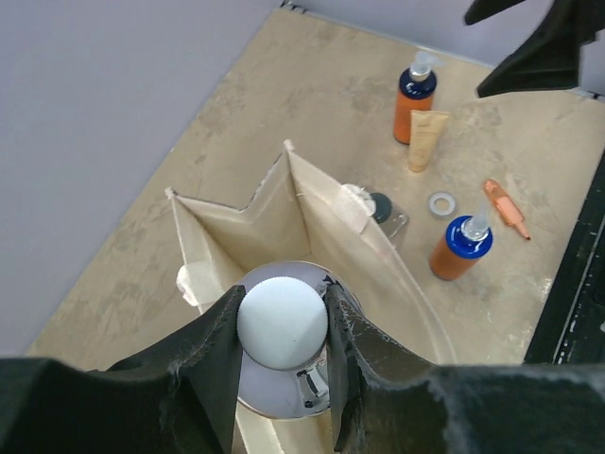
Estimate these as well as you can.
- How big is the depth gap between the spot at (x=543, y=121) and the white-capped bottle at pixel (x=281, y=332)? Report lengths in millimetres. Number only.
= 517
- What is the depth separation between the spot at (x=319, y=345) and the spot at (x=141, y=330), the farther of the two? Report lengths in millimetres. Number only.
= 495
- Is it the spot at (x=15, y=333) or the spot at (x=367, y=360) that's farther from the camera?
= spot at (x=15, y=333)
